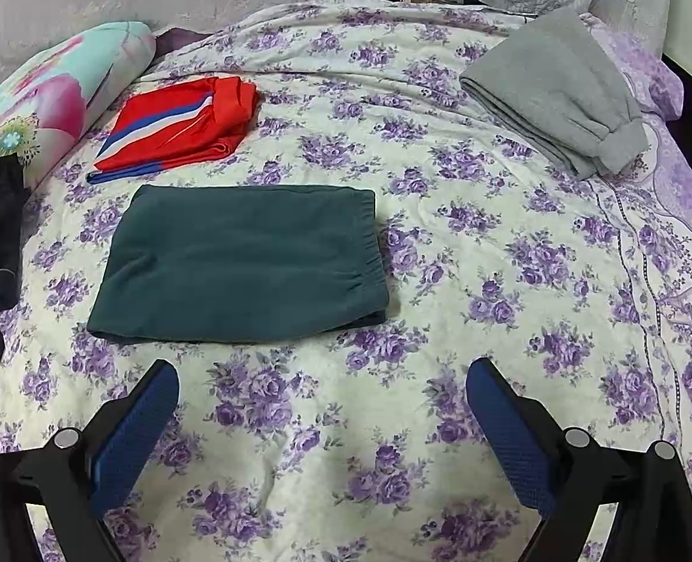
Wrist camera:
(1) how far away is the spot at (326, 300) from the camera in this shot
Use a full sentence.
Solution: Looking through the camera, the spot at (326, 300) is about 28.0 cm away.
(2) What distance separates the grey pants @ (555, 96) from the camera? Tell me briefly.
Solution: The scene depth at the grey pants @ (555, 96) is 38.2 cm.
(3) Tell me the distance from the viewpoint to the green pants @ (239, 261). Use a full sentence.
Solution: The z-distance from the camera to the green pants @ (239, 261) is 30.7 cm.
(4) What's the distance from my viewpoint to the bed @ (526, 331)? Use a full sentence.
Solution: Seen from the camera, the bed @ (526, 331) lies at a depth of 28.0 cm.
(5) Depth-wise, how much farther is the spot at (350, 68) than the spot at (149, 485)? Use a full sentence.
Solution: The distance from the camera to the spot at (350, 68) exceeds that to the spot at (149, 485) by 25.5 cm.
